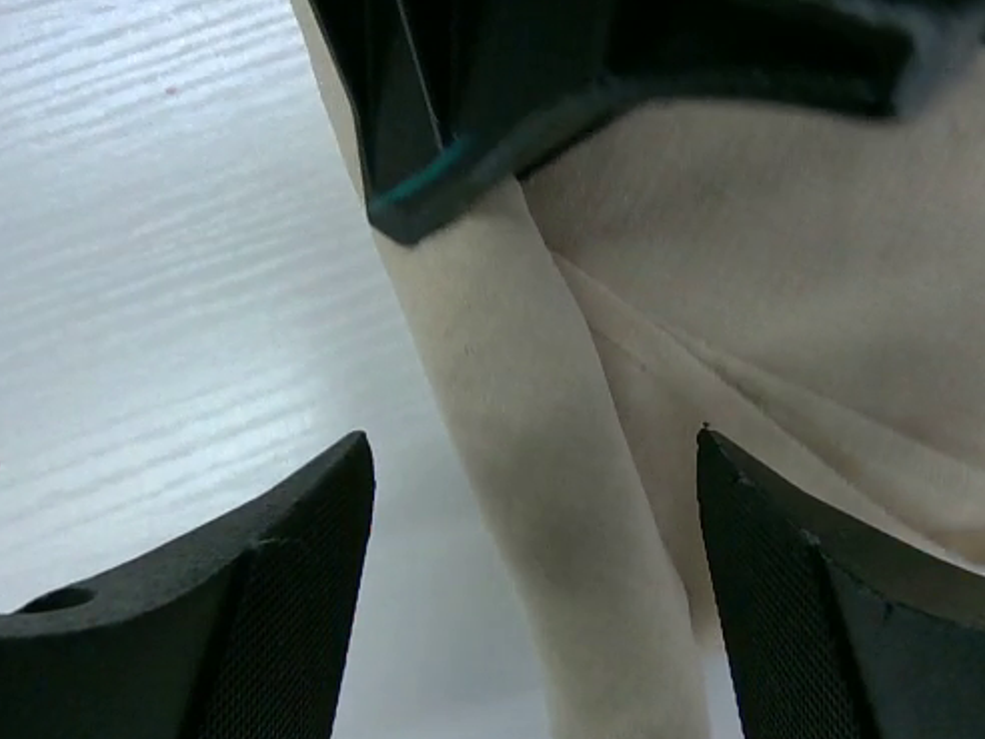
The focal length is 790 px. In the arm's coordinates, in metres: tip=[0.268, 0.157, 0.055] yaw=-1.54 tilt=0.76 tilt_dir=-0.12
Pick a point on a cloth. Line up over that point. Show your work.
Cloth: at (911, 309)
Spot straight below the gripper: (519, 430)
Offset right in the picture ≈ 0.107 m
Offset up in the picture ≈ 0.023 m
Picture right, in the arm's axes = (cos(yaw), sin(yaw)) = (cos(-1.54), sin(-1.54)) = (0.031, -1.000)
Picture up, in the arm's axes = (-sin(yaw), cos(yaw)) = (1.000, 0.031)
Move = offset right * picture right + offset up * picture up = 0.107 * (0.031, -1.000) + 0.023 * (1.000, 0.031) = (0.026, -0.106) m
Target = tip + move = (0.268, 0.157) + (0.026, -0.106) = (0.294, 0.051) m
Length of the move = sqrt(0.026^2 + (-0.106)^2) = 0.109 m
Lined up to begin with (within 0.02 m)? 0.109 >= 0.02, so no
